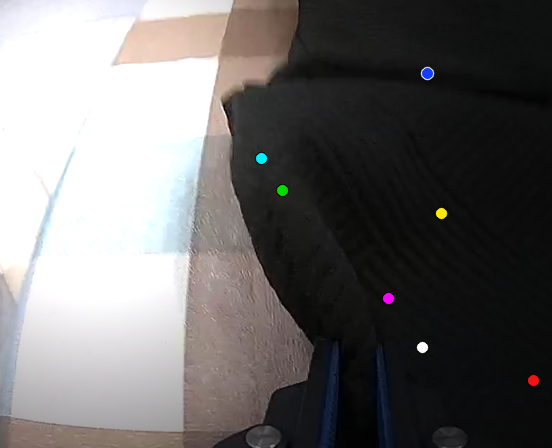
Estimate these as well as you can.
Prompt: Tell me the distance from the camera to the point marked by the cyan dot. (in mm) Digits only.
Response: 160

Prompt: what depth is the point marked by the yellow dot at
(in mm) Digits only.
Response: 161

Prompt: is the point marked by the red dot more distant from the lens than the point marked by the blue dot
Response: no

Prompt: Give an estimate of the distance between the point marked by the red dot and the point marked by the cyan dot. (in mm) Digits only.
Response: 123

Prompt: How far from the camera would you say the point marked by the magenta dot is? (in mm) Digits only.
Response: 146

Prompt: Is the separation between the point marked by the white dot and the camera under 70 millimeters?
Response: no

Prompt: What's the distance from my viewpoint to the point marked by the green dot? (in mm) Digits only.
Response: 153

